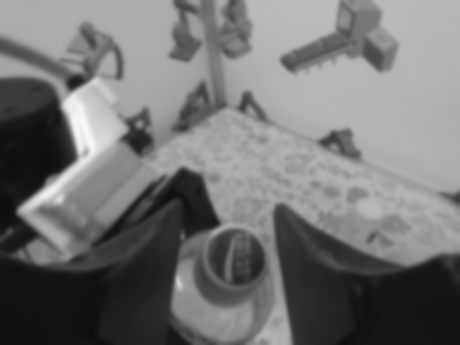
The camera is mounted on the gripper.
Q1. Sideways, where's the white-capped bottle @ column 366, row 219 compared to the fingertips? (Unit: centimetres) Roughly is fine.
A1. right 18 cm

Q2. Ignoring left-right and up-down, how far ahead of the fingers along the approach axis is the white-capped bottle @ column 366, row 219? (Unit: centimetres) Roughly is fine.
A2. ~11 cm

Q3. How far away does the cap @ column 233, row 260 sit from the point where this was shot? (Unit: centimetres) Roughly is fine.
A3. ~11 cm

